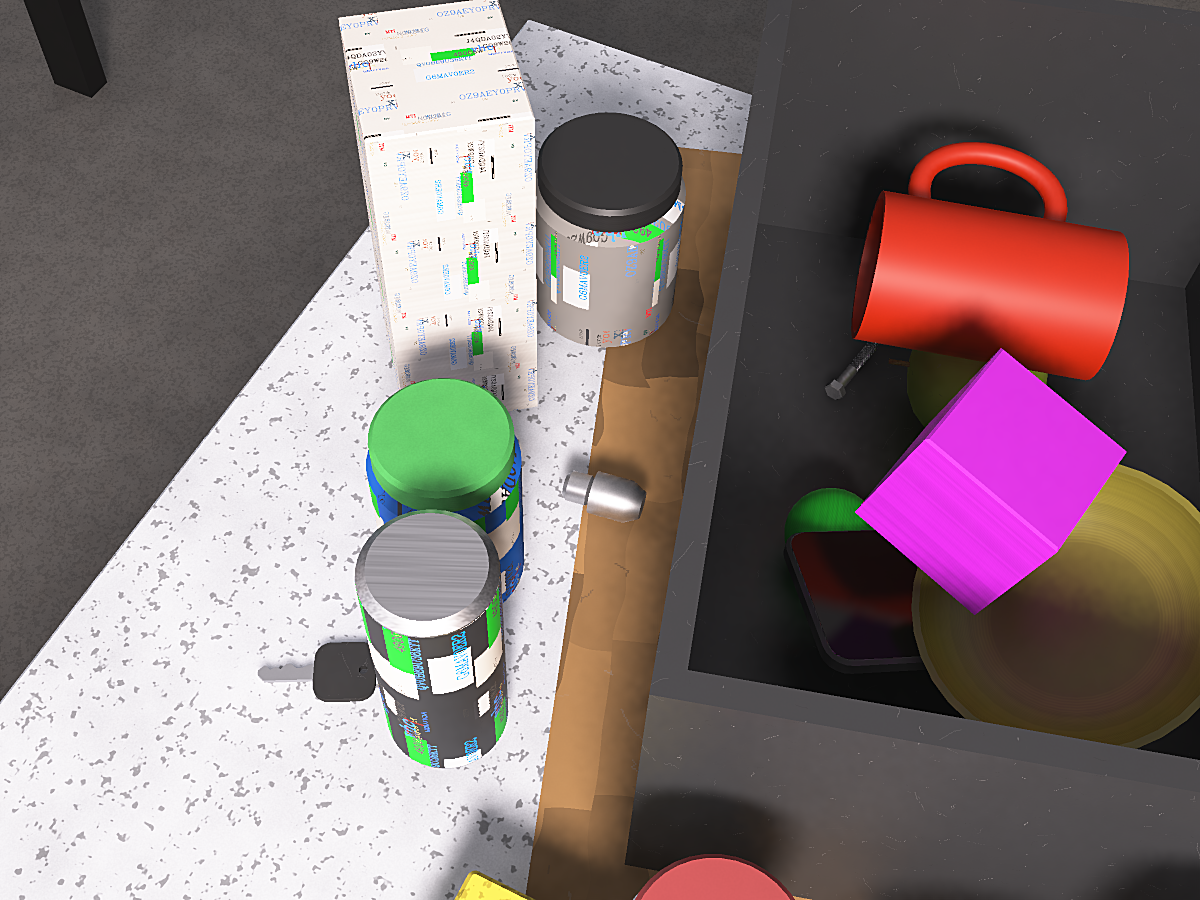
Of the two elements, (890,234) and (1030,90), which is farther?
(1030,90)

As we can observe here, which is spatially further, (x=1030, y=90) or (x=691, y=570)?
(x=1030, y=90)

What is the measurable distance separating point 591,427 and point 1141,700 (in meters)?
0.292

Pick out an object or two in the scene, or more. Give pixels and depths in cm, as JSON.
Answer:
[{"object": "plug", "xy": [605, 495], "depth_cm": 66.2}, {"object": "bolt", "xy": [856, 364], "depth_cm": 72.3}]

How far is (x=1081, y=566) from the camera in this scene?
57.7 cm

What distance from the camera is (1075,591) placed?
22.60 inches

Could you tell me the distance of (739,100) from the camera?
2.783ft

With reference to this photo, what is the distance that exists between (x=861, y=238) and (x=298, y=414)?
1.057 ft

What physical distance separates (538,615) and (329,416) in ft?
0.507

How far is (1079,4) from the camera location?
640 mm

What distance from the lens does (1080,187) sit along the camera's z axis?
2.373 ft

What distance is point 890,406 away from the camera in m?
0.717

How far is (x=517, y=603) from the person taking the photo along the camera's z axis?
0.652m

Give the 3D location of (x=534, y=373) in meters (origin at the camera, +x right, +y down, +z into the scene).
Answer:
(-0.032, -0.038, 0.692)

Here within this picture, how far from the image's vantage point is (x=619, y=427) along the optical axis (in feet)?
2.323

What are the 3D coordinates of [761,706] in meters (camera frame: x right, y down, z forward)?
(0.051, 0.081, 0.442)

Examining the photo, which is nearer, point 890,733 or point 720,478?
point 890,733

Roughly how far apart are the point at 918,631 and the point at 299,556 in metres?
0.288
